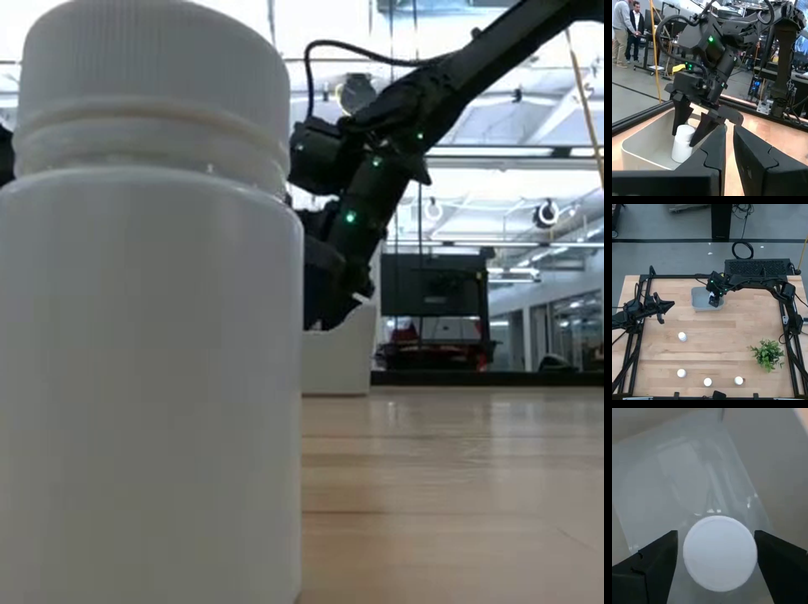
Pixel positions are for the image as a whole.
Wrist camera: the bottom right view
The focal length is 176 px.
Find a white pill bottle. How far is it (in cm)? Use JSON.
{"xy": [720, 552], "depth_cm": 8.4}
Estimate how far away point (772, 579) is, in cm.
8.4
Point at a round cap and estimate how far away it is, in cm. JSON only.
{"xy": [686, 555], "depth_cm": 8.4}
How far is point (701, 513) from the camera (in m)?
0.156
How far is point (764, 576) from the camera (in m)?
0.091
